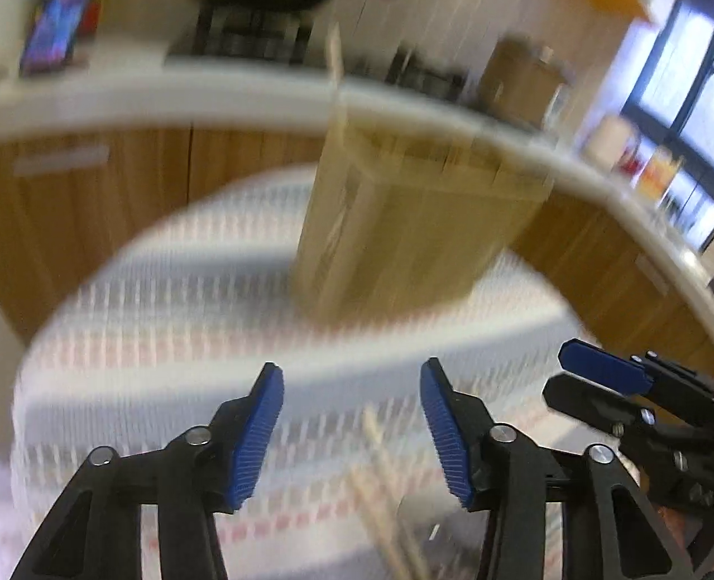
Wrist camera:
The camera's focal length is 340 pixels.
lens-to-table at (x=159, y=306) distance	24 centimeters
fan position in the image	not in frame
